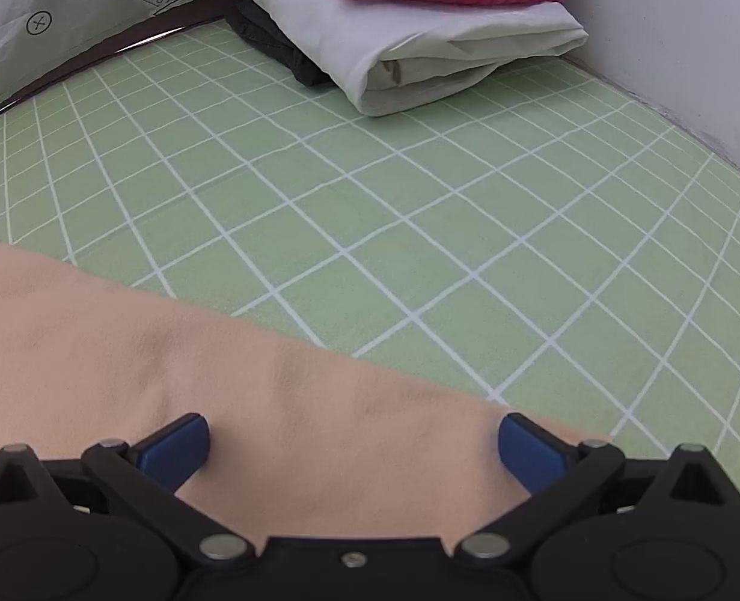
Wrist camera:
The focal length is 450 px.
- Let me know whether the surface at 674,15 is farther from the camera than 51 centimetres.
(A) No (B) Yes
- A
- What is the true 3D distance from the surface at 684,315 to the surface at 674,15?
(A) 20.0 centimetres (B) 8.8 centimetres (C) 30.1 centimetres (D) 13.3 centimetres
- C
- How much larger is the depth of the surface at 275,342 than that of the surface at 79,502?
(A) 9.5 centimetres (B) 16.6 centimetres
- A
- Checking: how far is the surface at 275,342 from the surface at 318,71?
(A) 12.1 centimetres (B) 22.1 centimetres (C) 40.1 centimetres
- B
